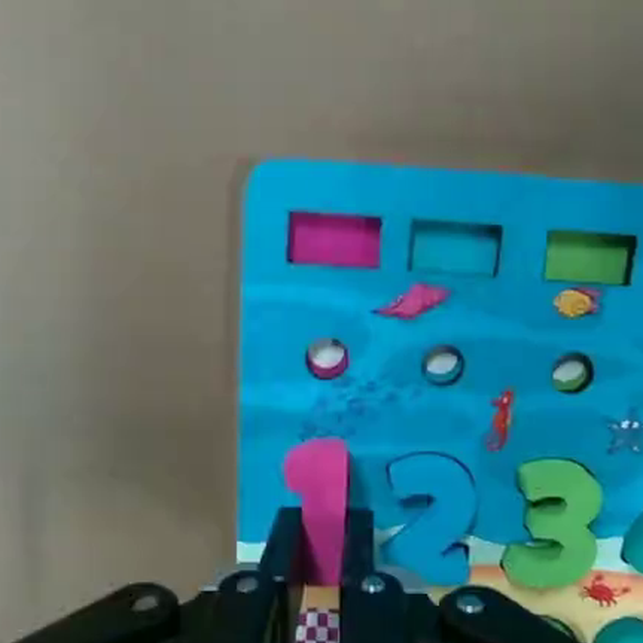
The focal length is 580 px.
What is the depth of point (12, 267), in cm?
15.9
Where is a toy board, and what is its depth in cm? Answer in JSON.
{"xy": [566, 380], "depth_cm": 16.4}
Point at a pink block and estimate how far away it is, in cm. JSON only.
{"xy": [317, 463], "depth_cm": 16.2}
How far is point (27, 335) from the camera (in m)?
0.163
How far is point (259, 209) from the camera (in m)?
0.151
